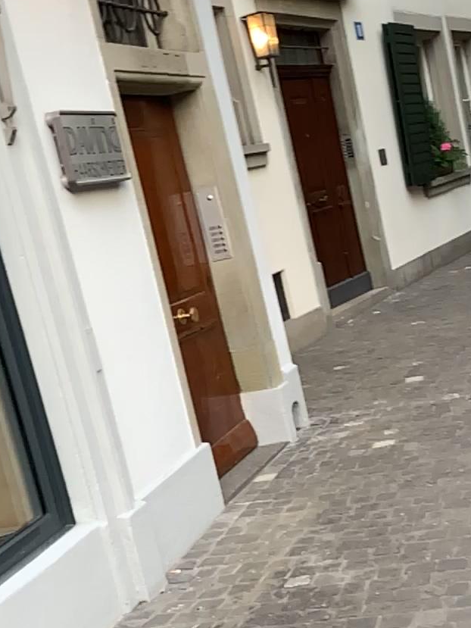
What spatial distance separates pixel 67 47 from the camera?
4.64 m

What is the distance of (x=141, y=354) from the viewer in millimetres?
4839

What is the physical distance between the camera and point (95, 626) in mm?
4113

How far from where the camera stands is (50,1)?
4587mm

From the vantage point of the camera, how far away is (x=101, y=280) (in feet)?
15.3

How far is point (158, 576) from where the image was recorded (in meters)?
4.50

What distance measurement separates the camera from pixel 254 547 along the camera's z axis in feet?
15.3
